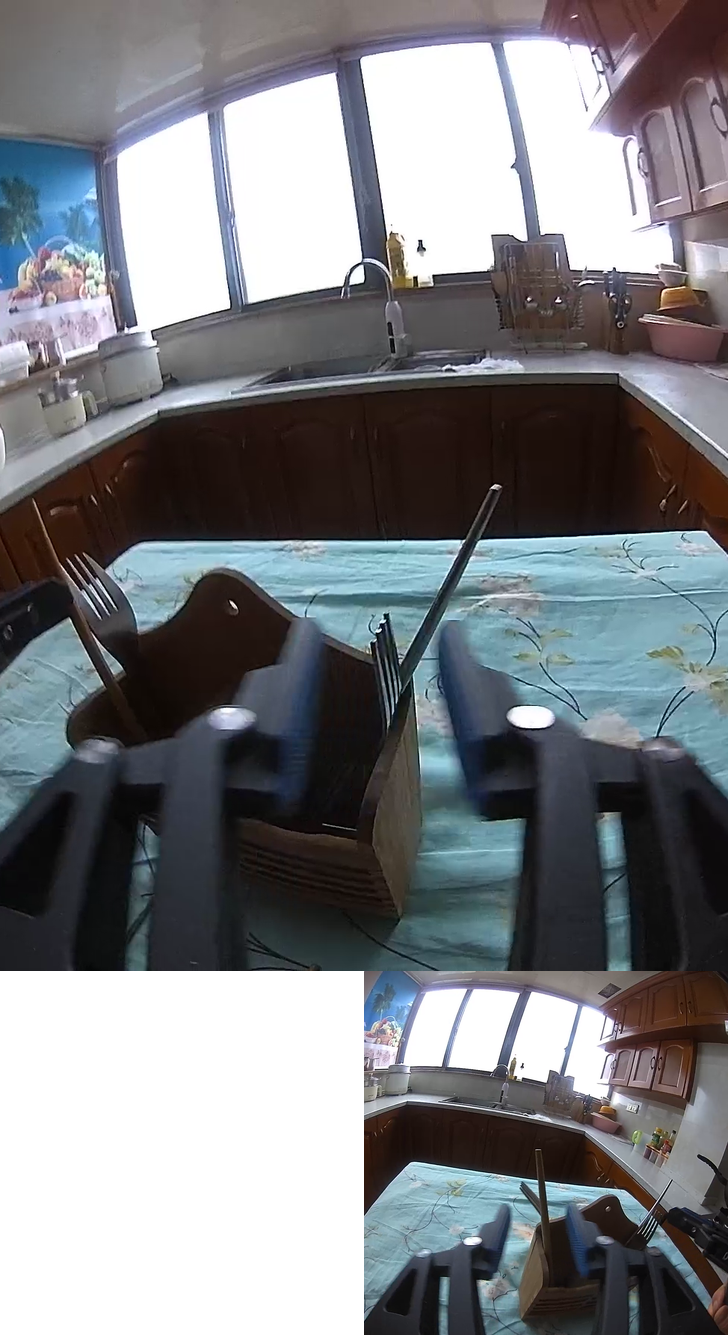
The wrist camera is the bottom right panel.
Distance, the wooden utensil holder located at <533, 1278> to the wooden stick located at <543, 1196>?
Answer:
9.3 centimetres.
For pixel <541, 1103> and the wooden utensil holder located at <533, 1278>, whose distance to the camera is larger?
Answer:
Pixel <541, 1103>.
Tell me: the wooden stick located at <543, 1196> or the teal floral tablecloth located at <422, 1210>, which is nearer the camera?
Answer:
The wooden stick.
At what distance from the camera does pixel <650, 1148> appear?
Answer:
105.5 centimetres.
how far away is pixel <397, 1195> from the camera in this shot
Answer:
27.7 centimetres.
